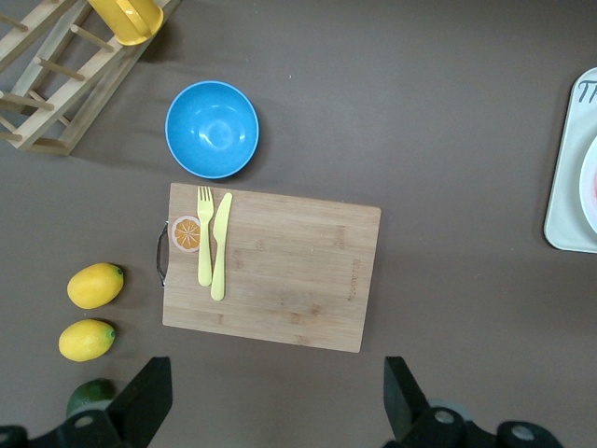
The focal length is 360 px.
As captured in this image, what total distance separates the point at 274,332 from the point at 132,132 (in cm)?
39.4

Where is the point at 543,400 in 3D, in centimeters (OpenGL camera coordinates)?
(39.5, -28.2, -58.6)

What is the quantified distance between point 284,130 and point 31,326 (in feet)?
1.827

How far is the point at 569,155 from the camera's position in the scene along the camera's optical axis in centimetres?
53.2

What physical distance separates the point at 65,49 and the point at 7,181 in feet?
0.777

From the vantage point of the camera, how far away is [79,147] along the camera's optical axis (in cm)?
58.1

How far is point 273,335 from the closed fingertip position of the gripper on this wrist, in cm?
44.0

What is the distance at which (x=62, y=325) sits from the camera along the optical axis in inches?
24.56

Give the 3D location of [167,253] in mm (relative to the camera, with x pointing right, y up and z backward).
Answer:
(-220, -42, -593)

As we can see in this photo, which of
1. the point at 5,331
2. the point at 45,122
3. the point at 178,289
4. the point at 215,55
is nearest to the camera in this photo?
the point at 45,122

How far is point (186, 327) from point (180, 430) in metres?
0.201

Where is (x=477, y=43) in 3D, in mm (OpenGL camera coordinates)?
(257, 270, -524)

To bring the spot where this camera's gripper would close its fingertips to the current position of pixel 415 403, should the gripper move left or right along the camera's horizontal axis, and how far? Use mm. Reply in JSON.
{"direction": "right", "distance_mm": 47}

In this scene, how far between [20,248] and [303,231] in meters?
0.487

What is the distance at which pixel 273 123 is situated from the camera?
1.829 feet

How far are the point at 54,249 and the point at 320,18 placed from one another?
57.1 cm

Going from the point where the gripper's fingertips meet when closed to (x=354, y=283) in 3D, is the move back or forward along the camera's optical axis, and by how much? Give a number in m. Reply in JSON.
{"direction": "forward", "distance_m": 0.403}

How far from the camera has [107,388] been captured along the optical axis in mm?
614

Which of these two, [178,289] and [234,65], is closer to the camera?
[234,65]

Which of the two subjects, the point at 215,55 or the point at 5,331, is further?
the point at 5,331

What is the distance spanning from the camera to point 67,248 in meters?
0.605

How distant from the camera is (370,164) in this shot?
55.7cm

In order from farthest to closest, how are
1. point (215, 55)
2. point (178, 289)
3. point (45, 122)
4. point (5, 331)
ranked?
point (5, 331) → point (178, 289) → point (215, 55) → point (45, 122)

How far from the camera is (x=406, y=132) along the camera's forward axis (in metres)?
0.547

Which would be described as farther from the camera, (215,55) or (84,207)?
(84,207)

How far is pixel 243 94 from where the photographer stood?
0.554 meters

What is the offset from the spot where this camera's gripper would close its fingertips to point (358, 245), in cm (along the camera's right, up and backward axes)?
(9.8, 3.5, -39.5)
